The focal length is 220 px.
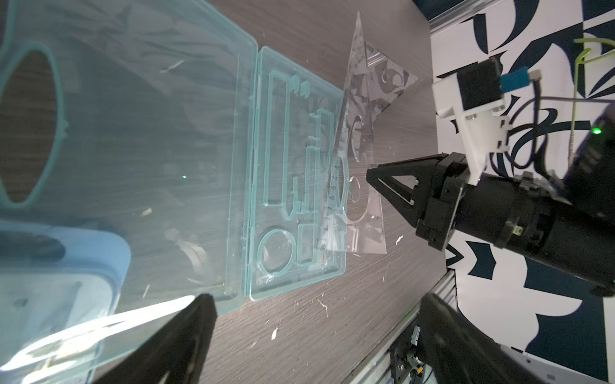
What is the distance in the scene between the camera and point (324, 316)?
0.30m

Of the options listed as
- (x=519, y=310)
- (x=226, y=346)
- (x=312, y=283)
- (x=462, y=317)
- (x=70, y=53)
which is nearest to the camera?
(x=462, y=317)

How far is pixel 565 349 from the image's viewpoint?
51.7 centimetres

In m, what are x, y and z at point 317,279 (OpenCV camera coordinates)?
(0.010, 0.118, 0.292)

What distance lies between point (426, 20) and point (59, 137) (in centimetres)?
85.5

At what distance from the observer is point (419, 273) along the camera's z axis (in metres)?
0.52

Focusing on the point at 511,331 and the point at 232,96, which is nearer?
the point at 232,96

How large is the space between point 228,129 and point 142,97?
70 mm

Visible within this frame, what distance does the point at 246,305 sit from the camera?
0.22 m

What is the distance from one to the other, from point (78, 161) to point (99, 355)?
0.13 meters

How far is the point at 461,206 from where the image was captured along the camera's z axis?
188 mm

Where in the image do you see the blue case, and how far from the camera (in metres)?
[67,260], 0.140 metres

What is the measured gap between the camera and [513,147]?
0.55m

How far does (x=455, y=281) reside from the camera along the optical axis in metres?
0.67

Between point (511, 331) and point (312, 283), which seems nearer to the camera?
point (312, 283)

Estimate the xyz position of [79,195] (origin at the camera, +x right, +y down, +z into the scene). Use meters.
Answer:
(-0.156, 0.006, 0.145)

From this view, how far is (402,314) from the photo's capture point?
45.1 centimetres

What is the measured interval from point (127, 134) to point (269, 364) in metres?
0.25
